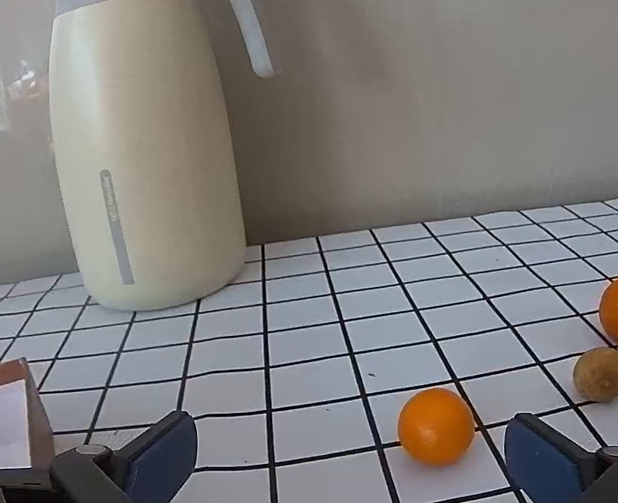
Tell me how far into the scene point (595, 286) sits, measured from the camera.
The distance from the camera to point (595, 286) is 13.6 inches.
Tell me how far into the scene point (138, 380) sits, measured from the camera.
The distance from the camera to point (138, 380) is 12.1 inches.
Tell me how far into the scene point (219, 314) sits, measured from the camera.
The distance from the camera to point (219, 314) is 14.7 inches.
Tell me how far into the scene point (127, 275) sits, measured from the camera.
The distance from the camera to point (127, 275) is 14.6 inches.
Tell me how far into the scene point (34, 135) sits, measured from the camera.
The distance from the camera to point (34, 135) is 18.7 inches.
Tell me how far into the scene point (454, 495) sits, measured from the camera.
The distance from the camera to point (454, 495) is 7.8 inches.
